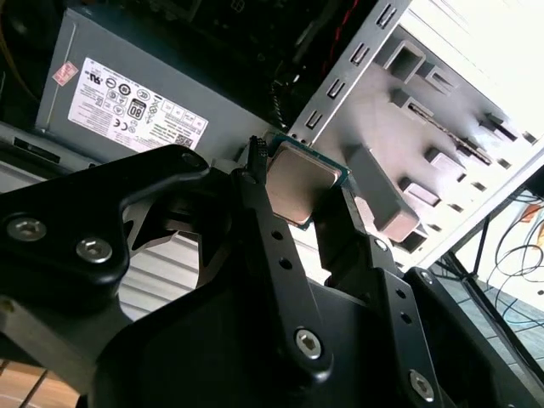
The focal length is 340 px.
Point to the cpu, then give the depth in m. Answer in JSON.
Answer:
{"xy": [303, 184], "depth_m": 0.153}

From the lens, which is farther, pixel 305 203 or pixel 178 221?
pixel 305 203

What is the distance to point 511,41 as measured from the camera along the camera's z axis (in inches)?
13.72

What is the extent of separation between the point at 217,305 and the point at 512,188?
1.677ft

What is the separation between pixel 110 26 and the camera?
0.625 feet

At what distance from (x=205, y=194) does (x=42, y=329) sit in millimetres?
58

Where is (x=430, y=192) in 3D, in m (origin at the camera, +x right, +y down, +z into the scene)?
(0.205, -0.011, 0.431)

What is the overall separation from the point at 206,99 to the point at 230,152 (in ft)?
0.13

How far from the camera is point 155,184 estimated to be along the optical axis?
0.09 metres

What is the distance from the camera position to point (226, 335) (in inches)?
2.61

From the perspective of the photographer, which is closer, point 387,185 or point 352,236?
point 352,236

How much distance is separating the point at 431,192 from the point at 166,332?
0.44m

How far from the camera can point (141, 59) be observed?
0.19 m

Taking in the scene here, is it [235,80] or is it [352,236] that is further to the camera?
[235,80]

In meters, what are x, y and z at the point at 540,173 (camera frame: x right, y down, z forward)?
(0.858, -0.087, 1.061)

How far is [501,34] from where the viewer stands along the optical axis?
34.4 centimetres

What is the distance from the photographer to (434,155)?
400 millimetres

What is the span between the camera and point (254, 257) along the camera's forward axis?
8.3cm
